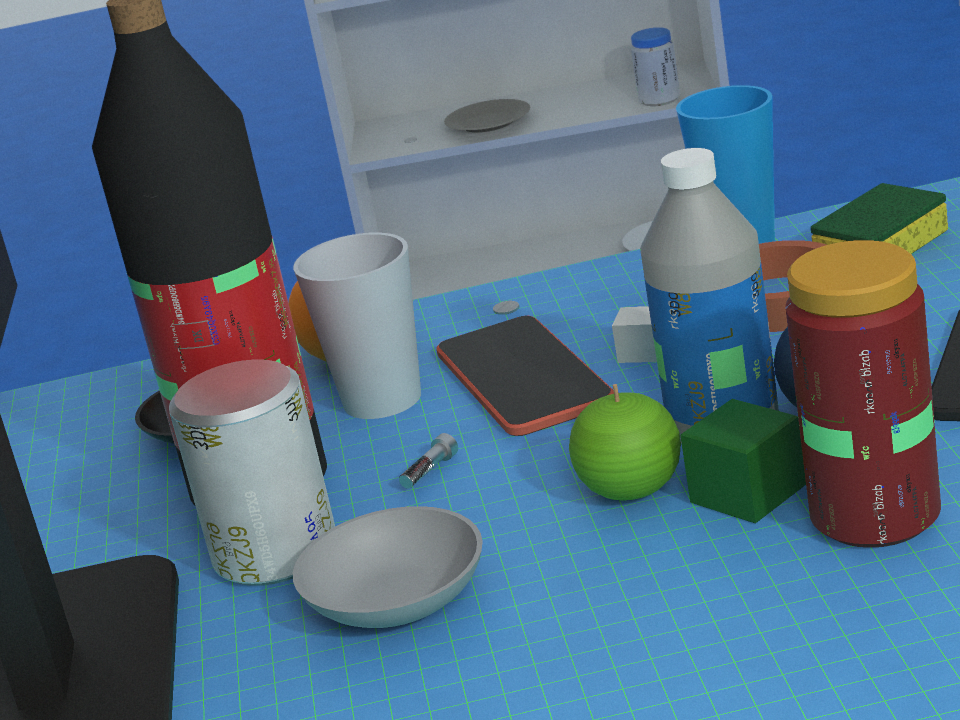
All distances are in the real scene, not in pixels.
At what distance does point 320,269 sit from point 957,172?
2.292 meters

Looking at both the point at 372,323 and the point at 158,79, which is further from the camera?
the point at 372,323

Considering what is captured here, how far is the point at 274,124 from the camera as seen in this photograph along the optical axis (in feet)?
13.961

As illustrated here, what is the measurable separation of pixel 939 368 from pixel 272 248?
1.334 ft

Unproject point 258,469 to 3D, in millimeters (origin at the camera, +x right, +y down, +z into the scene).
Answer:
(-121, 60, 1030)

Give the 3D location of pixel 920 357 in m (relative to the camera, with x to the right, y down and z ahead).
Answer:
(0.222, -0.001, 0.950)

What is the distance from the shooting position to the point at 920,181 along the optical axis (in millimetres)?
3299

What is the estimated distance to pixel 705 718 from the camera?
2.911 ft

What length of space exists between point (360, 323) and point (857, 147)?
8.079 feet

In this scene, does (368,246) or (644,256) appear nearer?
(644,256)

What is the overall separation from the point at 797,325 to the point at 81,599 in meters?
0.431

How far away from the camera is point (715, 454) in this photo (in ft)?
3.378

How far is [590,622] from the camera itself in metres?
0.975

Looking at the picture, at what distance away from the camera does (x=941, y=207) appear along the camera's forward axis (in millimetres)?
1321

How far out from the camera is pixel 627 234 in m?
3.241

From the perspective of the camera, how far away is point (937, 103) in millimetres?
3631

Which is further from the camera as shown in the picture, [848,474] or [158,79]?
[158,79]

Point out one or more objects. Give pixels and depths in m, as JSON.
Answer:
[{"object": "can", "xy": [251, 468], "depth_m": 1.029}, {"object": "block", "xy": [634, 335], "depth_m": 1.226}]
